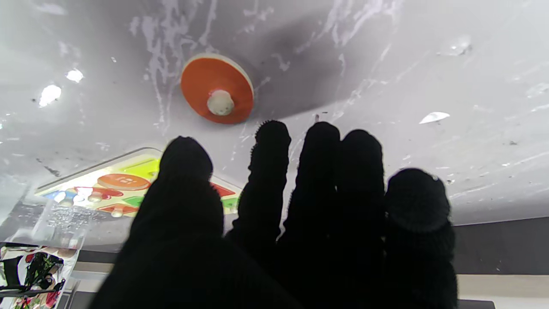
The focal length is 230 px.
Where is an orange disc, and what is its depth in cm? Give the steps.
Pixel: (212, 74)
Edges: (181, 76), (253, 100)
Apparent span = sqrt((253 - 181)^2 + (100 - 76)^2) = 76 px
Physical span: about 3.8 cm
Distance from the camera = focal length * physical span / apparent span = 230 * 3.8 / 76 = 11.5 cm
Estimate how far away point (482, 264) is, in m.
0.414
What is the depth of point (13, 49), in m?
0.107
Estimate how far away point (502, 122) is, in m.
0.155
